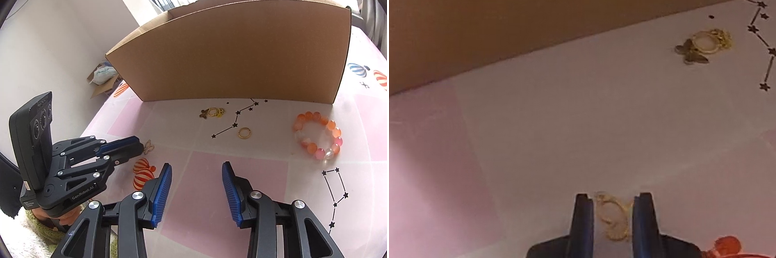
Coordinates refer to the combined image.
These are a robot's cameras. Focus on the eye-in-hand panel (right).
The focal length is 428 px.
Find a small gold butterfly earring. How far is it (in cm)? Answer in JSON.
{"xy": [613, 212], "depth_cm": 14.1}
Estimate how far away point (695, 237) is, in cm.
13.7
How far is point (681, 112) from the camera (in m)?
0.170
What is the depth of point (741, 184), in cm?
15.1
